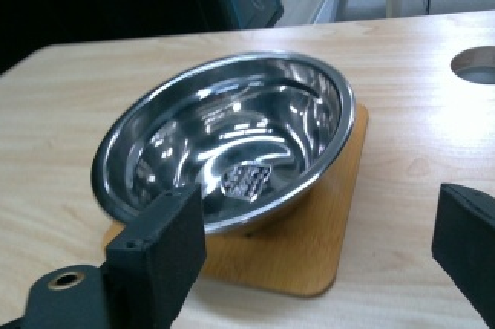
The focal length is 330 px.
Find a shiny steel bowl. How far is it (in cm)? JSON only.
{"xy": [239, 129], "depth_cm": 21.9}
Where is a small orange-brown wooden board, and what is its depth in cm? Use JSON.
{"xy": [279, 259], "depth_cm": 16.5}
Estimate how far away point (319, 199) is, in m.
0.184
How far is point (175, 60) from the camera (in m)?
0.348
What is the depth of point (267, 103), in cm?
21.5
